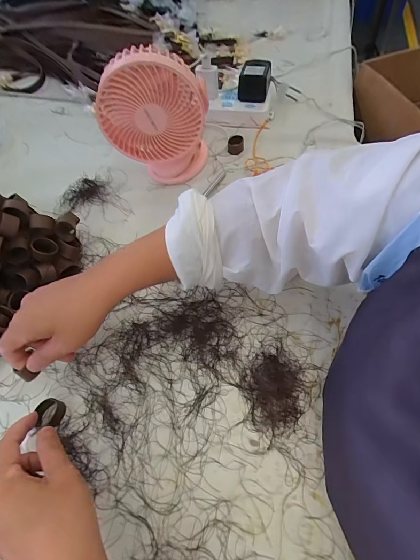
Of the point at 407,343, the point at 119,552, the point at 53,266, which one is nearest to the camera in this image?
the point at 407,343

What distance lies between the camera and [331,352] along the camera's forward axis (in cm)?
35.5

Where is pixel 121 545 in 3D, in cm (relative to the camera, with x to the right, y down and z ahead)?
(-8.0, 24.2, 28.2)

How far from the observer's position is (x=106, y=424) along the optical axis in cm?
33.4

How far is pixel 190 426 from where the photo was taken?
329mm

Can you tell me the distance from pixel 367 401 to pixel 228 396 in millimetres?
160

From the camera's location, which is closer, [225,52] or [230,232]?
[230,232]

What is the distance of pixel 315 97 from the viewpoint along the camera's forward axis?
0.575 meters

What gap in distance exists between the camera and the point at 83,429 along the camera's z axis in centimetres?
33.5

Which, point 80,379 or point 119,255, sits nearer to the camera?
point 119,255

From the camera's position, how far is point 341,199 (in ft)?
0.818

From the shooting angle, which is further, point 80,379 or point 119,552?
point 80,379

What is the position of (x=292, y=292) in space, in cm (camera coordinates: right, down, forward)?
(10.7, 1.6, 40.2)

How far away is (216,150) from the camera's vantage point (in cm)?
54.0

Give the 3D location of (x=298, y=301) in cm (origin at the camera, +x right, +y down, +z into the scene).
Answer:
(11.3, 2.7, 39.5)

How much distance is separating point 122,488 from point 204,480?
0.268 feet

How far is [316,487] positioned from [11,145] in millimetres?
692

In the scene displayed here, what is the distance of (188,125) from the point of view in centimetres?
41.6

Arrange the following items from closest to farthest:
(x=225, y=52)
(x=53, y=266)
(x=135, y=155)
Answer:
(x=53, y=266), (x=135, y=155), (x=225, y=52)

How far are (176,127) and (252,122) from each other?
7.55 inches

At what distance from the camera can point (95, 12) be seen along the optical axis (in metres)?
0.674

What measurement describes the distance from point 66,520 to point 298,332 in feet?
0.916

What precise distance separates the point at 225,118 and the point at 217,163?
94 millimetres
